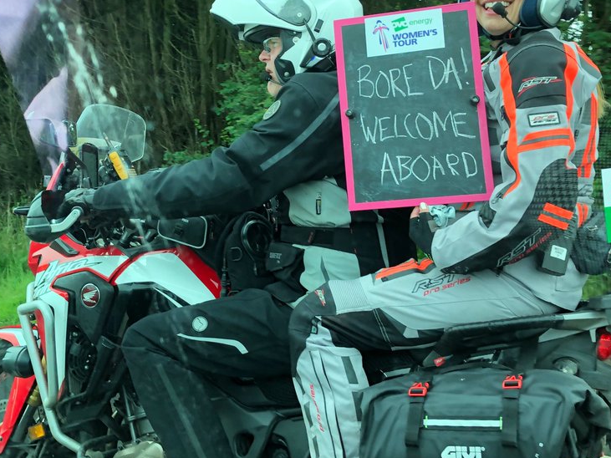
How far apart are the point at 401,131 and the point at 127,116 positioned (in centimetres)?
68

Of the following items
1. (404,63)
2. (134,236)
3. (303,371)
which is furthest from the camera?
(134,236)

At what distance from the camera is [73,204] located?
2378mm

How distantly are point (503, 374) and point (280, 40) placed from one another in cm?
99

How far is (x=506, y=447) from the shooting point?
5.45ft

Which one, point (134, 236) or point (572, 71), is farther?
point (134, 236)

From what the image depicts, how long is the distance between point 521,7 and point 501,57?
13 cm

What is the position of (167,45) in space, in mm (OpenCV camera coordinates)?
(-304, -404, 2013)

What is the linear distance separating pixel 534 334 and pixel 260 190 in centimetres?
74

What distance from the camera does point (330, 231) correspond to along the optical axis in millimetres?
2199

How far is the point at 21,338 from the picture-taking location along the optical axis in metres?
2.53

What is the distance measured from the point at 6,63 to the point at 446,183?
919 mm

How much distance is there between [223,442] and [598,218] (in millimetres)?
1056

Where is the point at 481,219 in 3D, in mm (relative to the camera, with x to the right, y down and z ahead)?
(337, -19, 1789)

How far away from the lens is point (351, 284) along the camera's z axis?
6.72 ft

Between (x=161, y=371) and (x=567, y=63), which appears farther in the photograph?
(x=161, y=371)

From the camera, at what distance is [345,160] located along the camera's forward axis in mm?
1825

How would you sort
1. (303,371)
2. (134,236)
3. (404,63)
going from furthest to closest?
1. (134,236)
2. (303,371)
3. (404,63)

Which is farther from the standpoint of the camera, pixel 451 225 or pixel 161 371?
pixel 161 371

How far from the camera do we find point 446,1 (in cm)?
186

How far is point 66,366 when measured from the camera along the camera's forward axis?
2477 millimetres

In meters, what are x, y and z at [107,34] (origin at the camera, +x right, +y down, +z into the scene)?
(-0.42, -0.41, 1.93)

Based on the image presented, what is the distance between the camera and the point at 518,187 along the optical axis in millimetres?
1757
